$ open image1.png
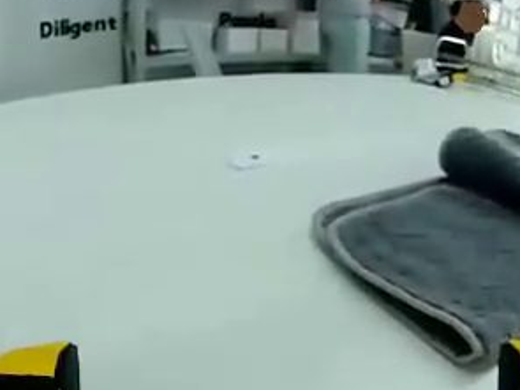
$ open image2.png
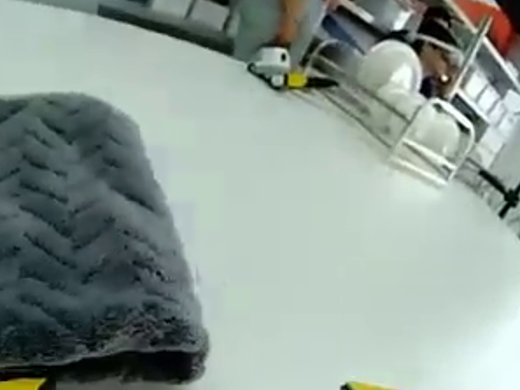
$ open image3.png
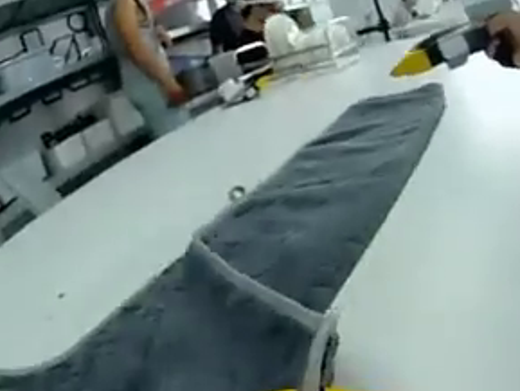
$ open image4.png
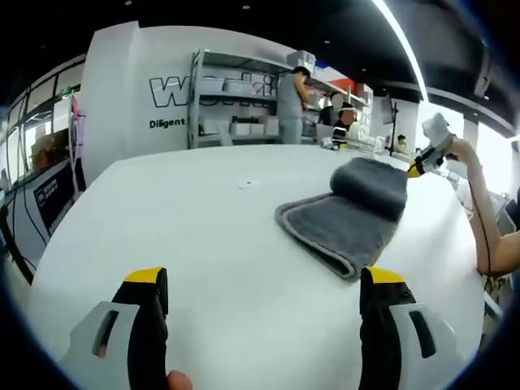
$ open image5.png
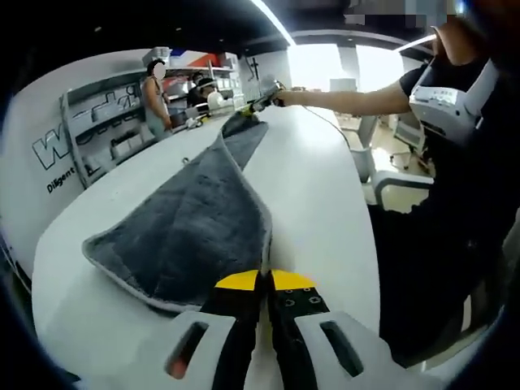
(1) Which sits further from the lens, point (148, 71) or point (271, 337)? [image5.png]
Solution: It would be point (148, 71).
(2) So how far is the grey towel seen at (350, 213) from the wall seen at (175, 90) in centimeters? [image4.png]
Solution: My estimate is 260.9 centimeters.
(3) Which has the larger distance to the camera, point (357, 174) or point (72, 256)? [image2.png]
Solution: Point (357, 174) sits farther back.
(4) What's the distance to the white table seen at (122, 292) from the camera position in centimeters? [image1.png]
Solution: Looks like 20.9 centimeters.
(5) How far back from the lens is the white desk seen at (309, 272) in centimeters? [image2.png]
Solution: That's 26.5 centimeters.
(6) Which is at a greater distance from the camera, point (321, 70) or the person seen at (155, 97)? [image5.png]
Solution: Point (321, 70), it's more distant.
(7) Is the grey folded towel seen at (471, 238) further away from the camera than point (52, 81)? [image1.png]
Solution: No.
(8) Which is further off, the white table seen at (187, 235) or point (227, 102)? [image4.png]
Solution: Point (227, 102) is the farther one.
